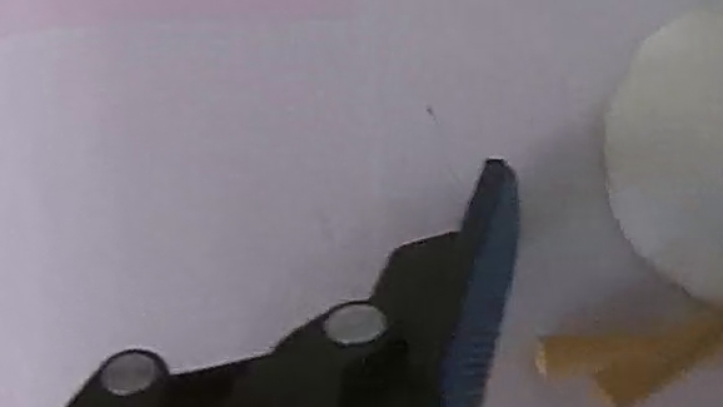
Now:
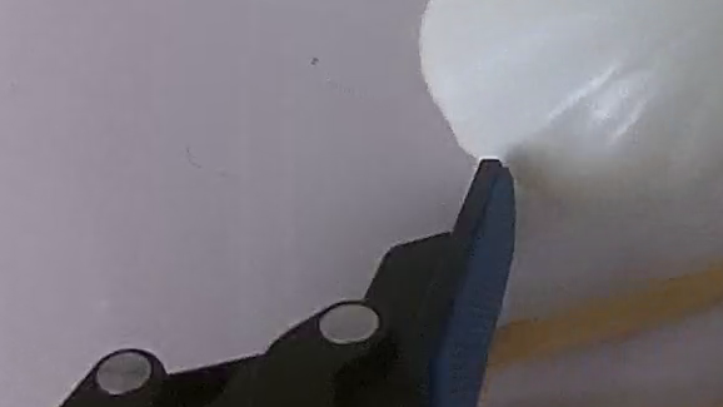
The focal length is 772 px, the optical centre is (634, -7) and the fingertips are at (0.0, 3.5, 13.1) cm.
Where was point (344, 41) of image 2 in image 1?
[453, 86]
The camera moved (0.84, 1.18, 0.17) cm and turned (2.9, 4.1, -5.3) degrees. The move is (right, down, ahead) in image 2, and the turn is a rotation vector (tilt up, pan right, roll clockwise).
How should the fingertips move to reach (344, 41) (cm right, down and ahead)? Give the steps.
Same point in image 1: (453, 86)
Lens distortion: large, but it mostly cancels out here
Without the rotation = (453, 86) rotated by (-2.9, -4.1, 5.3) degrees = (382, 108)
Disparity in y = 108 - 41 = 67 px
Pixels from centre = 108 - (-7) = 115 px
Depth = (focal length * move down - pixels from centre * move ahead) / disparity = (772 * 1.18 - 115 * 0.17) / 67 = (910.96 - 19.55) / 67 = 891.41 / 67 = 13.3 cm
Right of the camera: about -5.3 cm
Down from the camera: about 0.9 cm
From the fingertips = (right, down, depth) - fingertips = (-5.3, 0.9, 13.3) - (0.0, 3.5, 13.1) = (-5.3, -2.6, 0.2) cm
Would closing now pinch that exact spot? no
